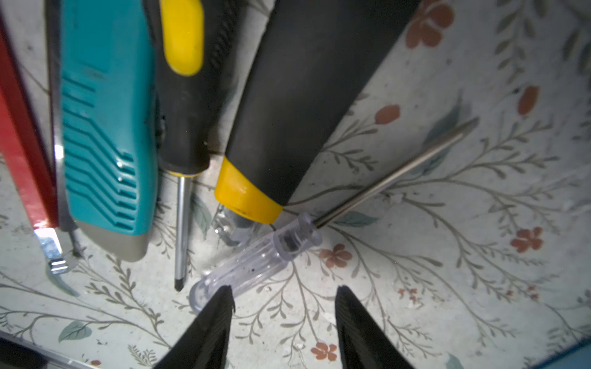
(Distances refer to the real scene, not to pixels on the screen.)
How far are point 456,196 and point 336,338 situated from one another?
10.4 cm

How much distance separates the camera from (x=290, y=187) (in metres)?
0.080

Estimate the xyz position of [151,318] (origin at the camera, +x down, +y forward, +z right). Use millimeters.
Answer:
(83, 132, -85)

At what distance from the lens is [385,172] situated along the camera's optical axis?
88 millimetres

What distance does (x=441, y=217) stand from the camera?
0.310 ft

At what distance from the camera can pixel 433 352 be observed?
0.423 feet

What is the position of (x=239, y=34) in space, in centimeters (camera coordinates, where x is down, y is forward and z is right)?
(-4.8, 7.3, -1.6)

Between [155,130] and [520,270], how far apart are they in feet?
0.597

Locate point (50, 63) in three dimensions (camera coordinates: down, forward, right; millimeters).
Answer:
(-40, 76, -86)

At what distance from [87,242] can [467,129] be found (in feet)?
0.616

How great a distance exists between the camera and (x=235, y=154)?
7.3 centimetres

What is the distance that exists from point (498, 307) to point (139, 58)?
7.79 inches

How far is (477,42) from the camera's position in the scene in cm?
7.0

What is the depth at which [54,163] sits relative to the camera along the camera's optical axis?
0.093 m

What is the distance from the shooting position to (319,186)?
0.302 feet

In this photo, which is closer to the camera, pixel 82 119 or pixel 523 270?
pixel 82 119

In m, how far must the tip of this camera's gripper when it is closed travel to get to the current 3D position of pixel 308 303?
0.033

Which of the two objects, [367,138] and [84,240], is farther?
[84,240]

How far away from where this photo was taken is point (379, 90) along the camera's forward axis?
77 millimetres

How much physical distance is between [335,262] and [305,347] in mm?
69

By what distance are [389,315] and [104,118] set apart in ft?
0.532

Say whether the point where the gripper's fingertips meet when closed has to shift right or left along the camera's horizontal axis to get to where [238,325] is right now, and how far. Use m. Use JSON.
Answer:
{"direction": "left", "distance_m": 0.028}

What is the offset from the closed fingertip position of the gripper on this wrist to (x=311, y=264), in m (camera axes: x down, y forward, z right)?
(-0.009, 0.015, 0.015)

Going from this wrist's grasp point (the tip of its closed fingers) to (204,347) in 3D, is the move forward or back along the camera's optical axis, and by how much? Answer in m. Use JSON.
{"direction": "back", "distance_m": 0.030}

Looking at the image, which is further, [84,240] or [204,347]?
[84,240]
